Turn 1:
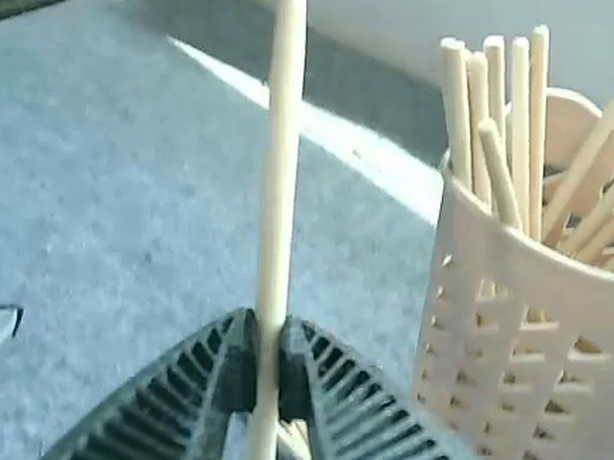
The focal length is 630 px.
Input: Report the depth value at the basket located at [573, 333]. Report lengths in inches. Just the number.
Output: 7.1
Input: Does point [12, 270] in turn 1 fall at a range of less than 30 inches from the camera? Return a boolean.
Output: true
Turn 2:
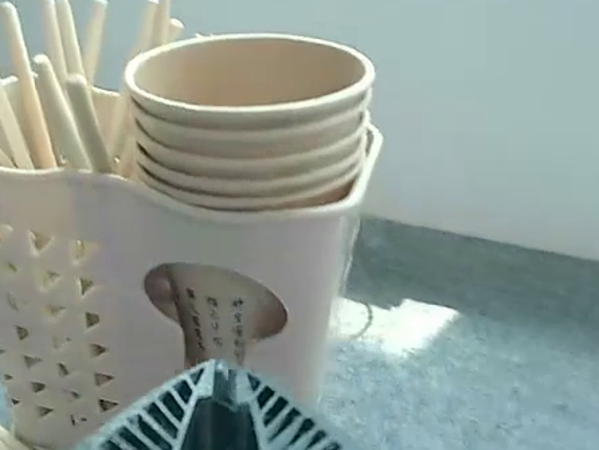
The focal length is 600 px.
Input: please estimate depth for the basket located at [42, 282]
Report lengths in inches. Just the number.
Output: 8.2
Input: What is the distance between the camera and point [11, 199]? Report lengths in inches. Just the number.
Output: 7.4
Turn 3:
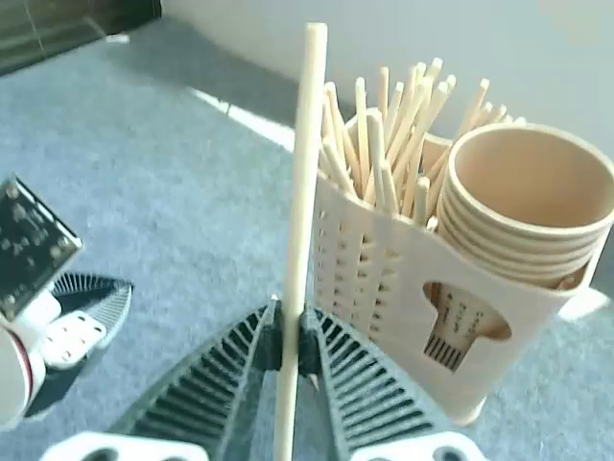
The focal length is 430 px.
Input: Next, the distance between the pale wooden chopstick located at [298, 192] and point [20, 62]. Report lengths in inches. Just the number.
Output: 27.7
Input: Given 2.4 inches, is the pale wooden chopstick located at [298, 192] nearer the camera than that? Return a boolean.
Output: false
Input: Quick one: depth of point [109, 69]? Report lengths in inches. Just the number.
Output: 23.8
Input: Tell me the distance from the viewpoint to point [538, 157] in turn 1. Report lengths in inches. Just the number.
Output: 9.0
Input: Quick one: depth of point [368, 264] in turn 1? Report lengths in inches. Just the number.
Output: 15.3
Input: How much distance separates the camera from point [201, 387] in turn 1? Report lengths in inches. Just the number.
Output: 4.2
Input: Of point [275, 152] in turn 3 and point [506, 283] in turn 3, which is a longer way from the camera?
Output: point [275, 152] in turn 3
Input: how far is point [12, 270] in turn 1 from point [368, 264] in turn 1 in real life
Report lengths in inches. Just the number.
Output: 8.2
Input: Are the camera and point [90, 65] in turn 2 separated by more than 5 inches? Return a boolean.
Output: true
